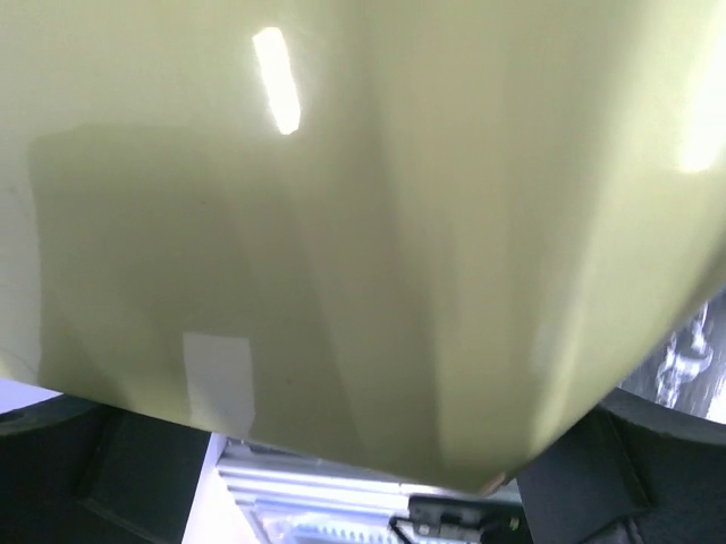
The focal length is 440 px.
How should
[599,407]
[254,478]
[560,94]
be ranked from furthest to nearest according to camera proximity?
[254,478] → [599,407] → [560,94]

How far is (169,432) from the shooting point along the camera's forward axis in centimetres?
10.2

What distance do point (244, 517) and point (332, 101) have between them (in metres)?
0.59

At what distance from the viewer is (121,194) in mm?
62

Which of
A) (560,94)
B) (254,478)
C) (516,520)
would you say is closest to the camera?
(560,94)

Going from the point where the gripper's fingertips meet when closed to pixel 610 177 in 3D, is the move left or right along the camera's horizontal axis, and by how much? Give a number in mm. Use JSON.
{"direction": "right", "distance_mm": 32}

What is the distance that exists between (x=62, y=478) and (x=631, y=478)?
0.09 metres

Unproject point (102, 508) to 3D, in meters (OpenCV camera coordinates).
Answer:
(-0.046, 0.040, 0.076)

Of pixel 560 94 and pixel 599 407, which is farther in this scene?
pixel 599 407

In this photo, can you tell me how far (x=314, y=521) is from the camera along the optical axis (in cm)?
51.0

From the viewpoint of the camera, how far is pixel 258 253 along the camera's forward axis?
0.203ft

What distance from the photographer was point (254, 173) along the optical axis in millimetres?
56

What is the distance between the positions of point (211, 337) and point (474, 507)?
43.1cm

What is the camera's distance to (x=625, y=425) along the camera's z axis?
7.2 cm

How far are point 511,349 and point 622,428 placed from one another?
28mm

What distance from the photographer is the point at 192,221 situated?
62 millimetres

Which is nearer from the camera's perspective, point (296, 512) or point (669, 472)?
point (669, 472)

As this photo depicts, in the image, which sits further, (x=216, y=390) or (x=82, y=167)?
(x=216, y=390)

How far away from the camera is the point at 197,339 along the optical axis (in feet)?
0.24

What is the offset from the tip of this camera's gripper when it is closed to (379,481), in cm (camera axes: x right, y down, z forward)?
(1.7, 18.4, 28.7)

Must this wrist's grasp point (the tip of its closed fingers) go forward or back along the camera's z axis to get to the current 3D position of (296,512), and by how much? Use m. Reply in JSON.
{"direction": "forward", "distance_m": 0.358}

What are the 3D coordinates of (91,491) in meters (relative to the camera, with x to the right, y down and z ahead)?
(-0.045, 0.036, 0.073)

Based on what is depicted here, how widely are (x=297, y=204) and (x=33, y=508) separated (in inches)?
2.27

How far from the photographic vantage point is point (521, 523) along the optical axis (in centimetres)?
40.6

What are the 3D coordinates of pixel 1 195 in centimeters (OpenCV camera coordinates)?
(-5.5, -1.2, 6.6)

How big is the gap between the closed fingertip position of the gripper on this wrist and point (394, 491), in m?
0.35
